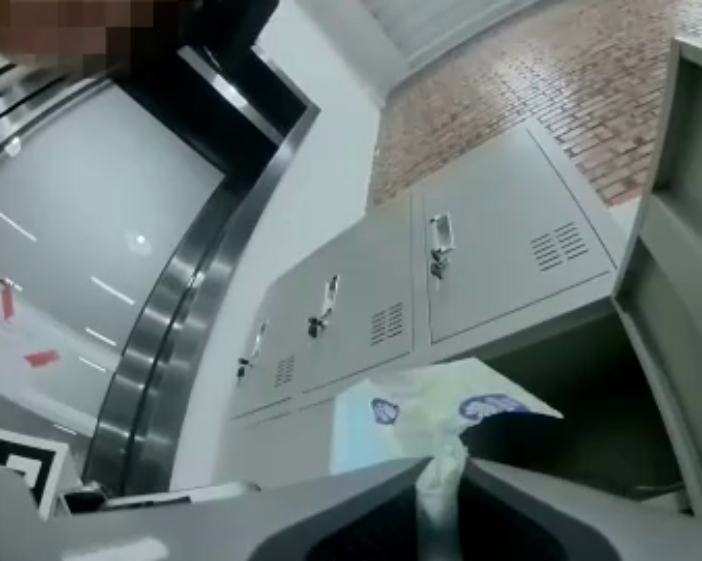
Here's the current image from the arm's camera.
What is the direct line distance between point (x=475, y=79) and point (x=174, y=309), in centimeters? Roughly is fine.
approximately 226 cm
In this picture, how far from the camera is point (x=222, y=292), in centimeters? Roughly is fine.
approximately 94 cm
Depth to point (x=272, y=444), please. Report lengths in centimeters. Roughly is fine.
approximately 56 cm
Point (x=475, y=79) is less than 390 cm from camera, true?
yes
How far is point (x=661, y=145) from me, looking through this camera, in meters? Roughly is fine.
approximately 0.13 m
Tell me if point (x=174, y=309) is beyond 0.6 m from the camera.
yes
